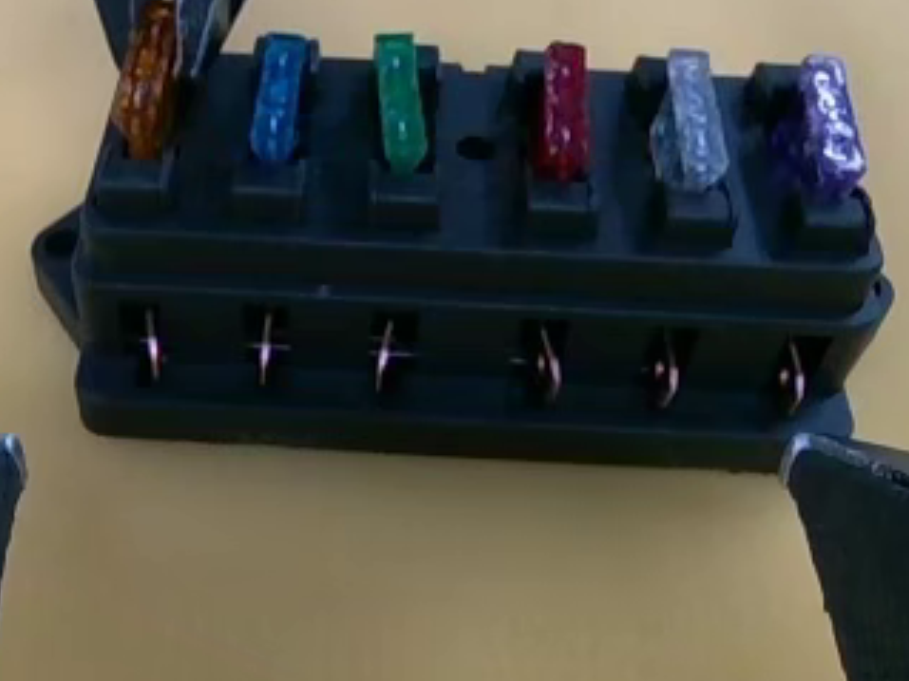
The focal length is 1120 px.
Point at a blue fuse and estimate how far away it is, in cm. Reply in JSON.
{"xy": [283, 52], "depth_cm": 13.4}
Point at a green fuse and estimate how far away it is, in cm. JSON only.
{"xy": [397, 61], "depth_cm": 13.3}
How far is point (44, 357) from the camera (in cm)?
15.0
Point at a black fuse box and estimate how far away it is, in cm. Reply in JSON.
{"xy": [465, 303], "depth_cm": 12.9}
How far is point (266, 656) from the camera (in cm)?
12.2
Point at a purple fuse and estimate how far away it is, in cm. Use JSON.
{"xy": [816, 138], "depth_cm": 12.7}
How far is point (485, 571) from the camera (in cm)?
13.1
